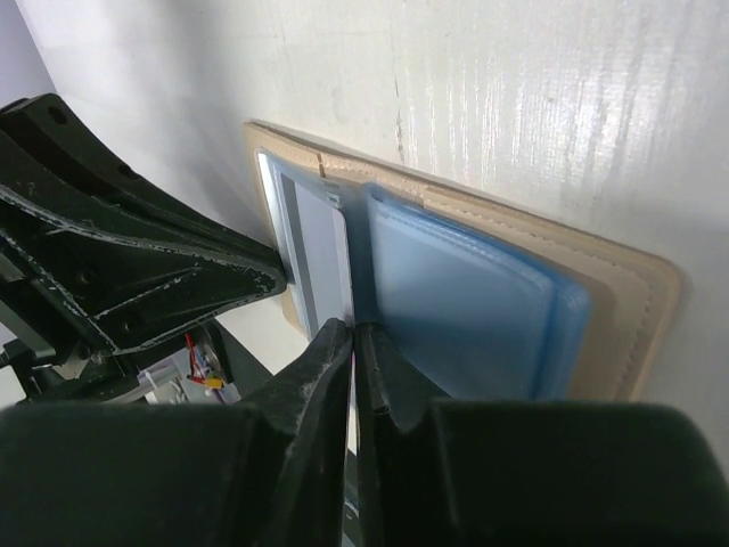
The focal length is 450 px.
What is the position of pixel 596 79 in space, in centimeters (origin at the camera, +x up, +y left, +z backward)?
(3.2, -4.0, -7.5)

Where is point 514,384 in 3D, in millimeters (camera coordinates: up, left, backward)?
(-28, -38, -109)

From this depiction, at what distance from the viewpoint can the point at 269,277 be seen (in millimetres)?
196

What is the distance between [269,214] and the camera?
188 mm

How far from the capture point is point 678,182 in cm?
7.2

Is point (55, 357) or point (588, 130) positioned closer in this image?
point (588, 130)

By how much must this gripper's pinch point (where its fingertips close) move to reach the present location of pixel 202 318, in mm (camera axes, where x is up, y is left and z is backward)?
(-3, 70, -53)

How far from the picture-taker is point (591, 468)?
0.030 metres

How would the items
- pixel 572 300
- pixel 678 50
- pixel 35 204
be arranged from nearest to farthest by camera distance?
pixel 678 50
pixel 572 300
pixel 35 204

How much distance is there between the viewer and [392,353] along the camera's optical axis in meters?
0.103

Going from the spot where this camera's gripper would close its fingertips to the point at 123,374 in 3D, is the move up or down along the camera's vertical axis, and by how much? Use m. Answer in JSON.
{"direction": "down", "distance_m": 0.079}

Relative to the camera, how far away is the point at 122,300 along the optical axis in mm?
192

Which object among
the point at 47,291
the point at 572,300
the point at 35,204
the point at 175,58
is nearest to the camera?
the point at 572,300

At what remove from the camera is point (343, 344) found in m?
0.114

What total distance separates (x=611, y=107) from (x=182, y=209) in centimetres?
16.9

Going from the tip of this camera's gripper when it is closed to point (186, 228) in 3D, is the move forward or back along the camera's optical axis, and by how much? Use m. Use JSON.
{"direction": "forward", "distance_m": 0.040}

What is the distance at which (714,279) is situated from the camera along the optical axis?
74mm

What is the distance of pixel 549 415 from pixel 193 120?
23.1cm

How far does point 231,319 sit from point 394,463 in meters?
0.312

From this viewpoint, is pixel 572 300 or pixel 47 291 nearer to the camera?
pixel 572 300

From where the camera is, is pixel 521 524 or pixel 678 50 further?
pixel 678 50

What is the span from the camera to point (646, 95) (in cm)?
7.0

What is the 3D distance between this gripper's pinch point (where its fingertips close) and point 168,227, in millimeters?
91

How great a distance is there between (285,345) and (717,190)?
0.231 metres

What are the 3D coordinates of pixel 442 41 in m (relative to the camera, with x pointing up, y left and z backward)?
(0.049, -0.017, -0.095)

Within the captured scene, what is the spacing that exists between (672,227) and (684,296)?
0.043 ft

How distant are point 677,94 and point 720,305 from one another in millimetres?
36
